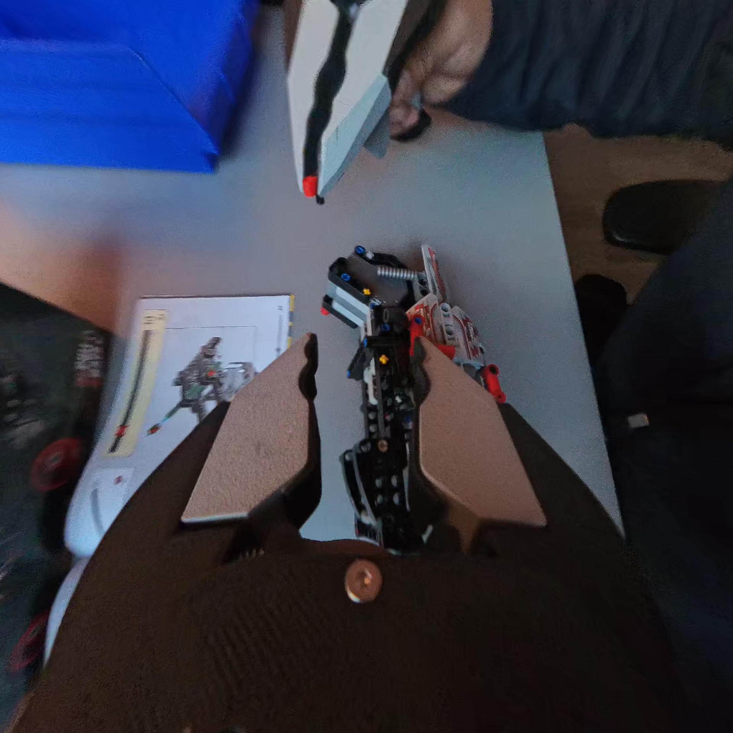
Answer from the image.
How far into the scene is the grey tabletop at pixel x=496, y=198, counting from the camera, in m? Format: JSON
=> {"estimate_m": 0.276}
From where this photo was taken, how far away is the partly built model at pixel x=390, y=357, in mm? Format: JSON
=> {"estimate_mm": 167}
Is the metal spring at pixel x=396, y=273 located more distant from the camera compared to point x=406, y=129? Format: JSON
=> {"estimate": false}
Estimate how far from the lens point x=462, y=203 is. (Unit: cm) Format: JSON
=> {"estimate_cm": 27.5}
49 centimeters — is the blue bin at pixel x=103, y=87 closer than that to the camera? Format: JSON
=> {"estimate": true}
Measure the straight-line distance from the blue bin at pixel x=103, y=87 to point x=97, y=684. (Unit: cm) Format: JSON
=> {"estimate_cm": 32.8}
